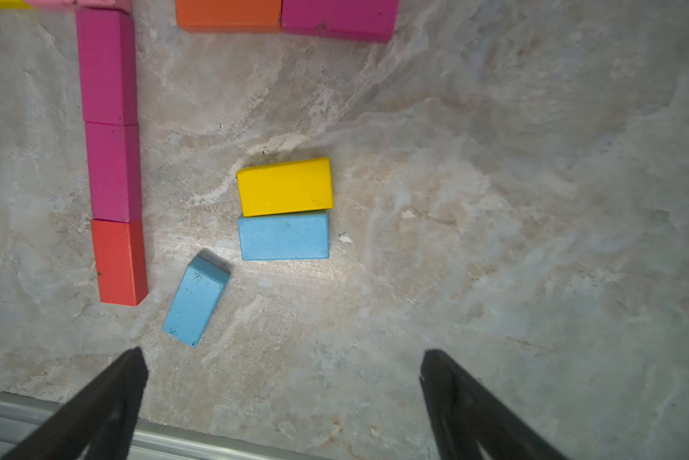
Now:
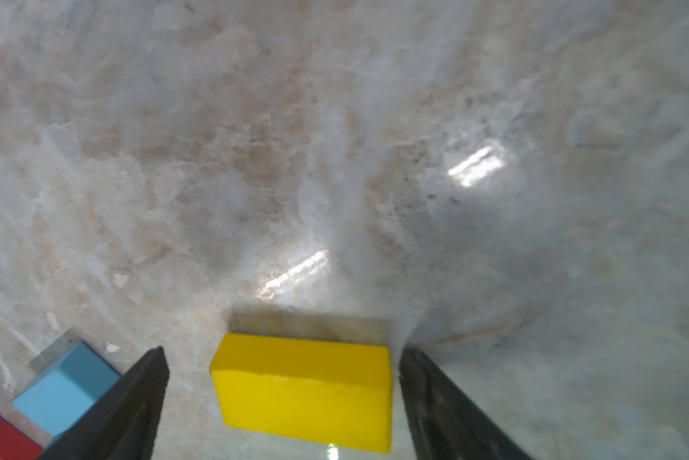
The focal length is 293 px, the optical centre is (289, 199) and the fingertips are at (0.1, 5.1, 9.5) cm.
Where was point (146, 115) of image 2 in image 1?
[515, 177]
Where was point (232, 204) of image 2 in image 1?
[504, 232]
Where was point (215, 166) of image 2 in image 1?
[516, 214]
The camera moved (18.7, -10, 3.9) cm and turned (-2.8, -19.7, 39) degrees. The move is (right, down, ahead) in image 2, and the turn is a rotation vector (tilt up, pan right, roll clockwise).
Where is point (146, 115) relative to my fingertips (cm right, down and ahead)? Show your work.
Same point in image 1: (515, 177)
Lens distortion: small
Without the rotation = (515, 177) rotated by (2.8, 19.7, -39) degrees = (629, -89)
Parallax in x = 629 - 146 = 483 px
Pixels from centre = 629 - 289 = 340 px
Depth = (focal length * move right - pixels from centre * move ahead) / parallax = (293 * 18.7 - 340 * 3.9) / 483 = (5479.1 - 1326) / 483 = 4153.1 / 483 = 8.6 cm
Right of the camera: about -4.2 cm
Down from the camera: about -2.3 cm
Offset = (right, down, depth) - fingertips = (-4.2, -2.3, 8.6) - (0.1, 5.1, 9.5) = (-4.3, -7.4, -0.9) cm
Between the fingers? no
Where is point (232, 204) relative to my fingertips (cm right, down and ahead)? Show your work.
Same point in image 1: (504, 232)
Lens distortion: small
Without the rotation = (504, 232) rotated by (2.8, 19.7, -39) degrees = (667, -18)
Parallax in x = 667 - 232 = 435 px
Pixels from centre = 667 - 289 = 378 px
Depth = (focal length * move right - pixels from centre * move ahead) / parallax = (293 * 18.7 - 378 * 3.9) / 435 = (5479.1 - 1474.2) / 435 = 4004.9 / 435 = 9.2 cm
Right of the camera = (x - centre x) * depth / focal length = (232 - 289) * 9.2 / 293 = -1.8 cm
Down from the camera = (y - centre y) * depth / focal length = (204 - 199) * 9.2 / 293 = 0.2 cm
Offset = (right, down, depth) - fingertips = (-1.8, 0.2, 9.2) - (0.1, 5.1, 9.5) = (-1.9, -4.9, -0.3) cm
Between the fingers? no
